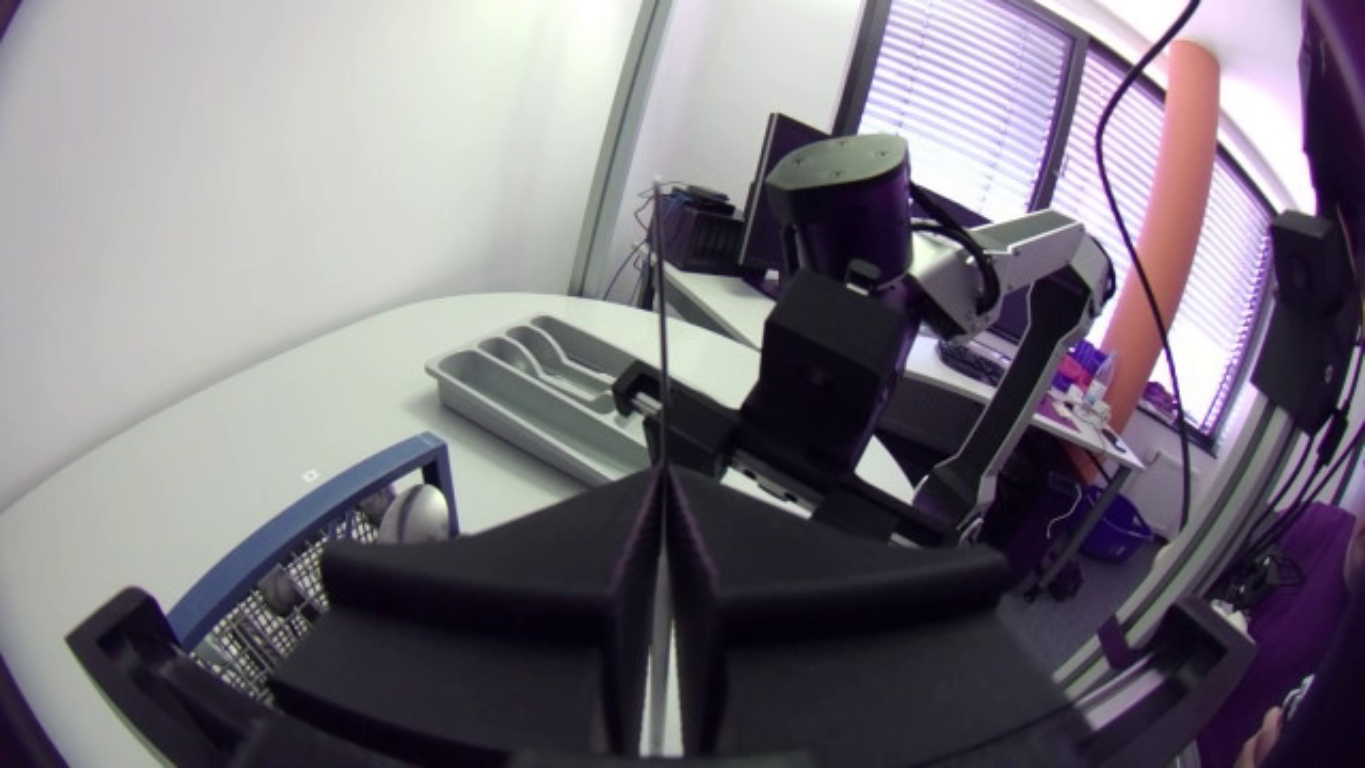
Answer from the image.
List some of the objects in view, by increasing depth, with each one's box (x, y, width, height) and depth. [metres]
gray cutlery tray: [427, 316, 221, 170]; 0.619 m
white desk: [665, 265, 478, 206]; 1.317 m
black computer monitor: [738, 113, 92, 166]; 1.338 m
black keyboard: [936, 341, 69, 45]; 1.417 m
white window blind: [860, 0, 213, 220]; 1.787 m

